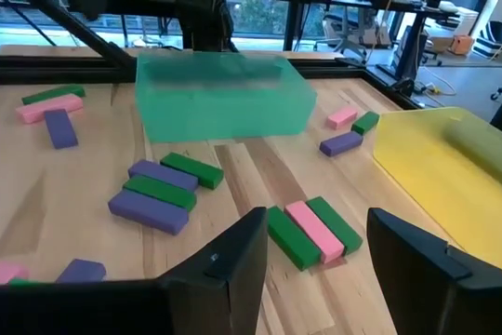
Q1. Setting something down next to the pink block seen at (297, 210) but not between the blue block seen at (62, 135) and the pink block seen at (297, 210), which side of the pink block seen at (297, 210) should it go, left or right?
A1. right

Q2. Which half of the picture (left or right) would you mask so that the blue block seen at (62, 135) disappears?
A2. left

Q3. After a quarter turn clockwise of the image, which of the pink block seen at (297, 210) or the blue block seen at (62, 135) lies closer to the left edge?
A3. the pink block

